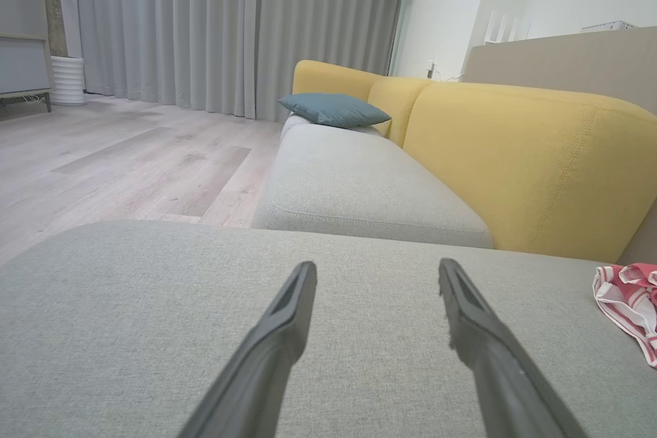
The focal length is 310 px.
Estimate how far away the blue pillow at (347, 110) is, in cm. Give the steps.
True size ≈ 65.4 cm
Endpoints: (278, 101), (390, 117)
Size in pixels = √((390 - 278)² + (117 - 101)²) = 113 px
Distance from the camera = focal length × true size / size in pixels = 310 × 65.4 / 113 = 179.4 cm
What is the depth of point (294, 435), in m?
0.204
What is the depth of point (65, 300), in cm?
26.8
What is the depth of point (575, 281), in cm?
48.6
